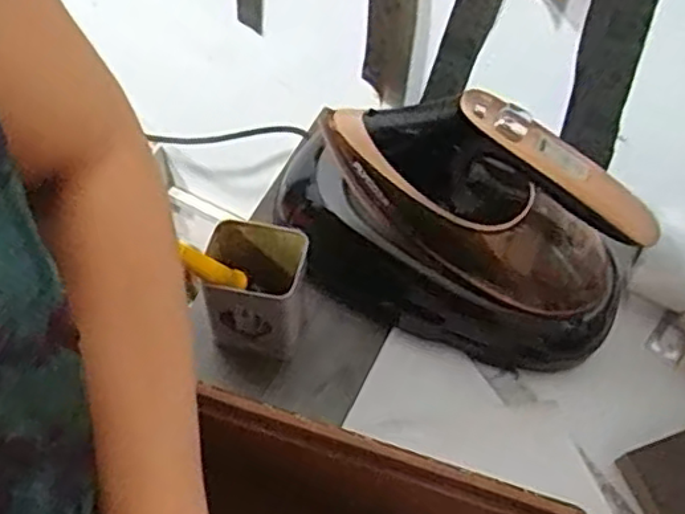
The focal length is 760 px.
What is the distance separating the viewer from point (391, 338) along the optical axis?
65.5 centimetres

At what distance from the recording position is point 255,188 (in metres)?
0.982

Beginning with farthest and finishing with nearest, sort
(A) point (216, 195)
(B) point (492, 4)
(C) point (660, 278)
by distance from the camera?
(A) point (216, 195), (C) point (660, 278), (B) point (492, 4)

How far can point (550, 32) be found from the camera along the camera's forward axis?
59.4 centimetres

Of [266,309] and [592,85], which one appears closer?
[266,309]

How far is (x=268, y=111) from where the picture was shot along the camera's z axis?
2.586 ft

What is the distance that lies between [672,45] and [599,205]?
135 mm

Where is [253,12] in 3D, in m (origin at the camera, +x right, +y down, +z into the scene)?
(-0.084, -0.232, 0.720)

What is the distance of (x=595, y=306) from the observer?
628mm

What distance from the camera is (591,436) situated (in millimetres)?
622

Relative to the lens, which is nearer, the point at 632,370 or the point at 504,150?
the point at 504,150

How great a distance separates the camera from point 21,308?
243mm

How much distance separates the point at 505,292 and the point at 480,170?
10.0 cm

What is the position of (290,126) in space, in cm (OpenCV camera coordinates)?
(-5.4, -13.5, 78.6)

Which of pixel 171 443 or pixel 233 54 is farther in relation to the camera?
pixel 233 54

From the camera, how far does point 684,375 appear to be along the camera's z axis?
67.1cm

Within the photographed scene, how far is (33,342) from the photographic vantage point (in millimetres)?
255

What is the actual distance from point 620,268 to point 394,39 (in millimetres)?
283

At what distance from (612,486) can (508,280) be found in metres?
0.186

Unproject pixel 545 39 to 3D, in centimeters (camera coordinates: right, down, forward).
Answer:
(15.8, -17.0, 60.1)

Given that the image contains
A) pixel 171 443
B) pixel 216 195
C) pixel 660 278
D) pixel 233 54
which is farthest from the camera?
pixel 216 195

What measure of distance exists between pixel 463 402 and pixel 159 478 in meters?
0.340

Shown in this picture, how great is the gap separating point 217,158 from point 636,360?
542mm
